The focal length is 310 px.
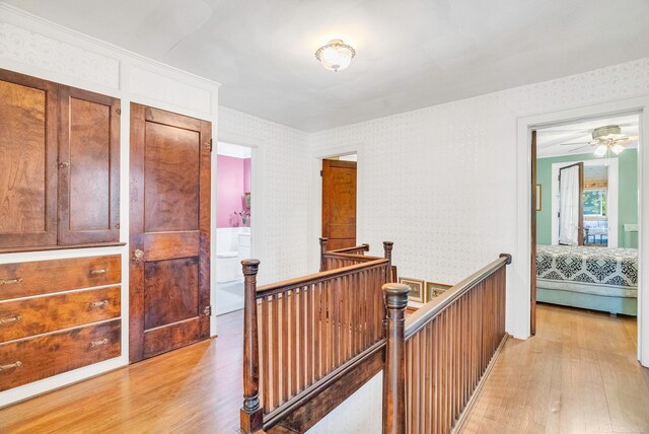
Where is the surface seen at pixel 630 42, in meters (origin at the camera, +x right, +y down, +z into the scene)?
(2.34, -1.34, 2.35)

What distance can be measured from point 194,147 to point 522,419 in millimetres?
3353

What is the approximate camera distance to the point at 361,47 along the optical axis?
8.00 ft

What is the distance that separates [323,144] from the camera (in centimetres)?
489

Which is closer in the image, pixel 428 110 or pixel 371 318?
pixel 371 318

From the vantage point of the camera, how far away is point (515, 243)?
3182 millimetres

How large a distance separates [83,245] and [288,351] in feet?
5.83

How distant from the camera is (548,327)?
11.3ft

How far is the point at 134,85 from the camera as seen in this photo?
8.57 ft

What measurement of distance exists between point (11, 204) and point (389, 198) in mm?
3653

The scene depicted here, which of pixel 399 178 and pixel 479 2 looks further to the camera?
pixel 399 178

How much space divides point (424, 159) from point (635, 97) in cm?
189

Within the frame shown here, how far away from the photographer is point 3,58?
201cm

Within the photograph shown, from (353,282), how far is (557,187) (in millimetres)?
6323

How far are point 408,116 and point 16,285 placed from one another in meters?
4.08

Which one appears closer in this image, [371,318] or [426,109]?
[371,318]

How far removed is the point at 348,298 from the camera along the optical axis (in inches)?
95.2

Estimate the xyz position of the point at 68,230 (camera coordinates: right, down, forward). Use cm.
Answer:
(-189, 10, 227)

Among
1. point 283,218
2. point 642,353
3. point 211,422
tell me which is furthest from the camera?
point 283,218

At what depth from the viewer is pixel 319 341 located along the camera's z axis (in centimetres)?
206

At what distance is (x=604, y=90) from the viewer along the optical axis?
2.76 m

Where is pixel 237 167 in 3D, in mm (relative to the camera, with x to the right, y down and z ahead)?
(-1900, -1078, 6719)

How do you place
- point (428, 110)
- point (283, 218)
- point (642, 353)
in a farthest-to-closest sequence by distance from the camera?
point (283, 218), point (428, 110), point (642, 353)
